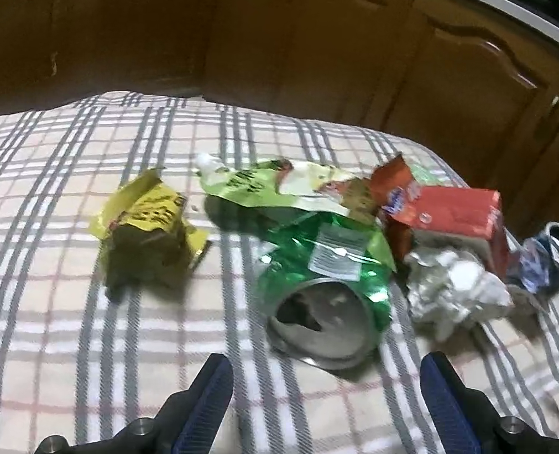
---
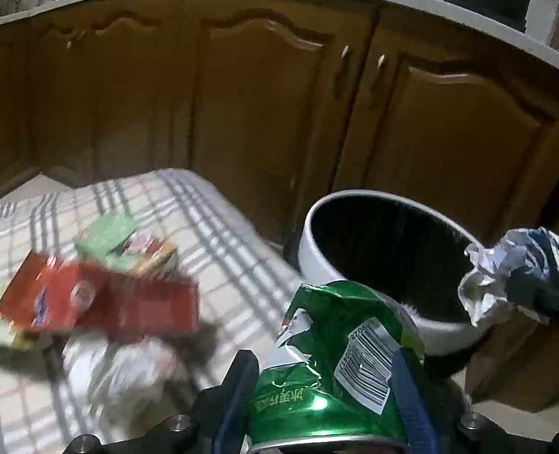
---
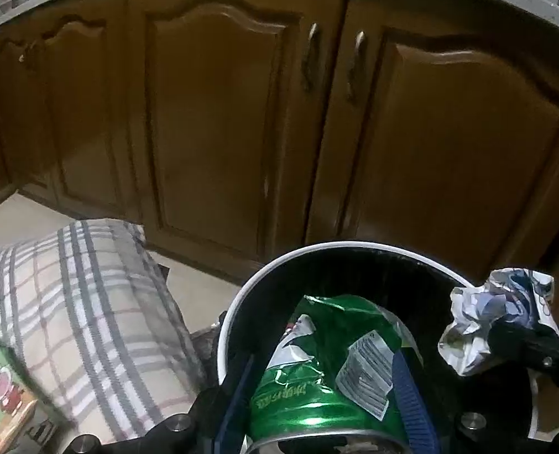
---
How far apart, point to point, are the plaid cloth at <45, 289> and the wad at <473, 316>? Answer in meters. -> roughly 0.284m
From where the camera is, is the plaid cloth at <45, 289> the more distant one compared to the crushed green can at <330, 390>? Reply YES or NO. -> YES
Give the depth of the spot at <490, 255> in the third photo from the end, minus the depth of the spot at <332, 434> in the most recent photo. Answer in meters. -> 0.089m
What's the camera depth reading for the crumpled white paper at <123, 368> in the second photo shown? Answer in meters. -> roughly 0.141m
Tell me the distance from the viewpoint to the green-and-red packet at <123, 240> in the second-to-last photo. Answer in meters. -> roughly 0.248m
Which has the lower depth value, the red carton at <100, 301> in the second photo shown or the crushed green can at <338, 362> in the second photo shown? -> the crushed green can
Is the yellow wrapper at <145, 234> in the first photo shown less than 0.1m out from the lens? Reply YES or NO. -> NO
